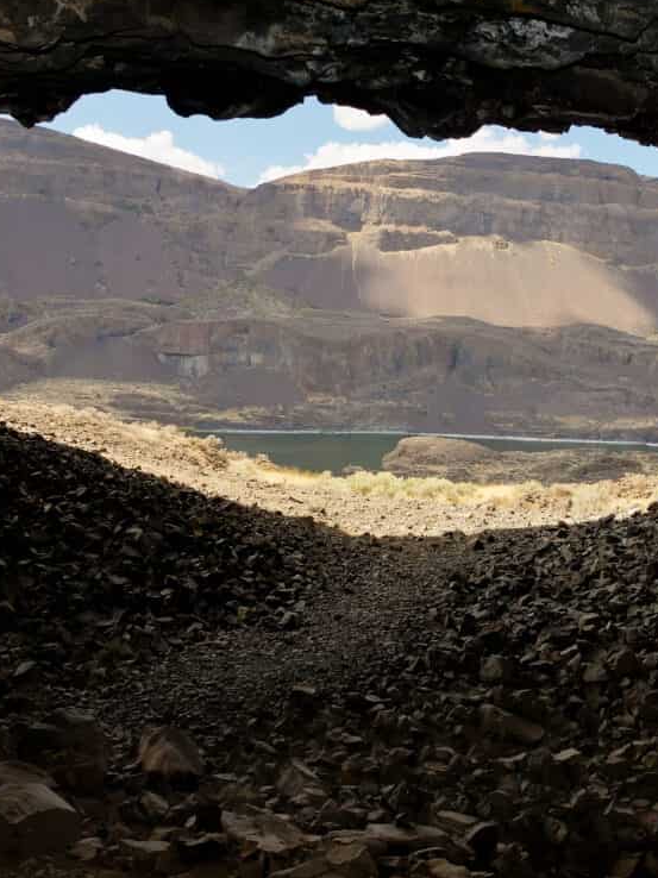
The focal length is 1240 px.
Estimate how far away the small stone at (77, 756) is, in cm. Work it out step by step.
Edge pixels: (73, 707), (84, 794)
Real size ≈ 39.2 cm
Apparent size = sqrt((84 - 73)^2 + (794 - 707)^2) = 88 px
Distance = focal length * real size / apparent size = 1240 * 39.2 / 88 = 552.4 cm
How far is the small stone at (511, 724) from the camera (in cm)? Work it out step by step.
Edge pixels: (479, 711), (542, 739)
Real size ≈ 35.7 cm
Apparent size = sqrt((542 - 479)^2 + (739 - 711)^2) = 69 px
Distance = focal length * real size / apparent size = 1240 * 35.7 / 69 = 641.6 cm
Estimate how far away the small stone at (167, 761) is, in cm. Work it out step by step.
Edge pixels: (136, 762), (206, 762)
Real size ≈ 31.3 cm
Apparent size = 206 - 136 = 70 px
Distance = focal length * real size / apparent size = 1240 * 31.3 / 70 = 554.5 cm
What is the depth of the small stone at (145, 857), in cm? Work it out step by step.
Edge pixels: (118, 854), (173, 857)
Real size ≈ 20.6 cm
Apparent size = sqrt((173 - 118)^2 + (857 - 854)^2) = 55 px
Distance = focal length * real size / apparent size = 1240 * 20.6 / 55 = 464.4 cm
